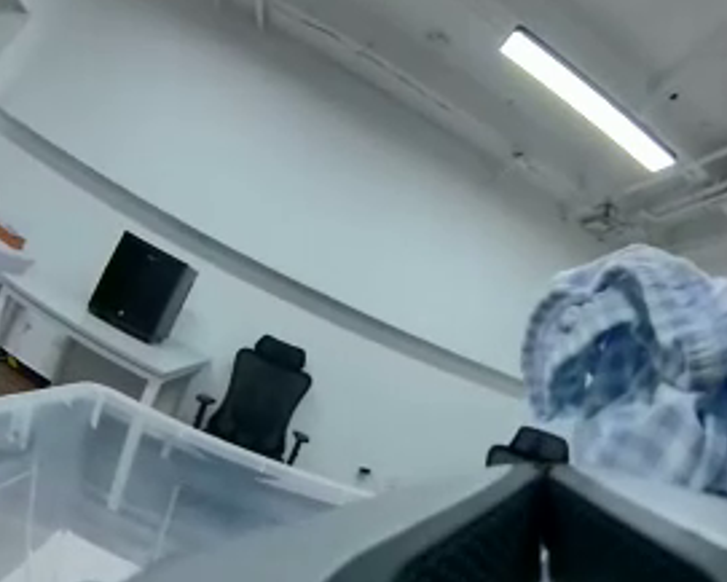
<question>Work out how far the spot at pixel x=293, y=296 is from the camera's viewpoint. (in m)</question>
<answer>3.04 metres.</answer>
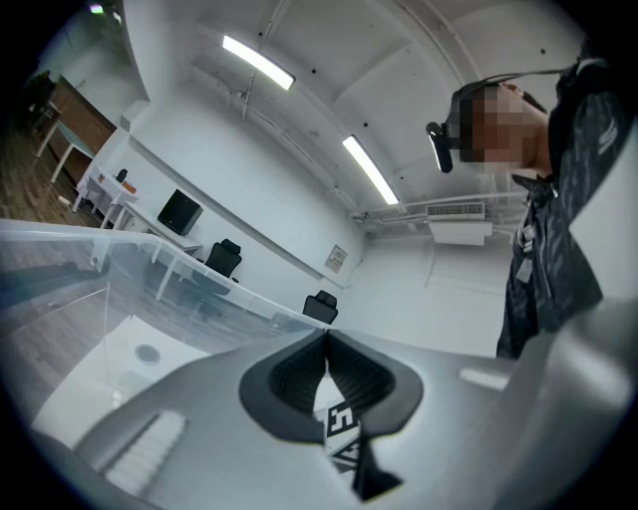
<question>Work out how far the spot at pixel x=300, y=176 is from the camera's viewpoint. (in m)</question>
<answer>2.84 metres.</answer>
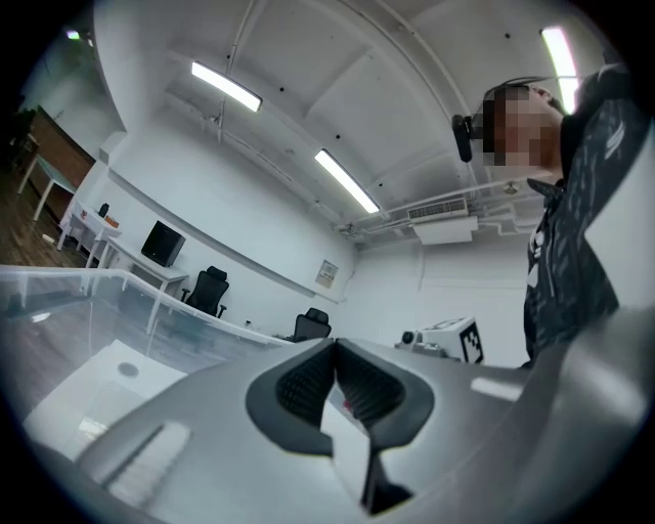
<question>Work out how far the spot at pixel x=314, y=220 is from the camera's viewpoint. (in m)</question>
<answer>3.34 metres.</answer>
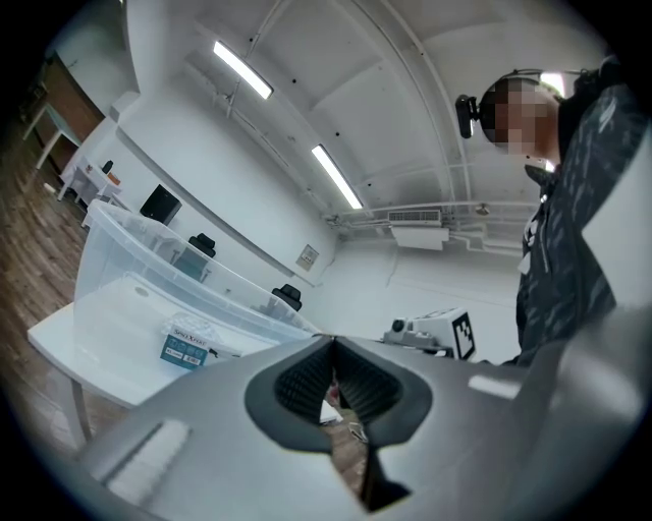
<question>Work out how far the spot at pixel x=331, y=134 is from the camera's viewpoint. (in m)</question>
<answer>2.09 metres.</answer>
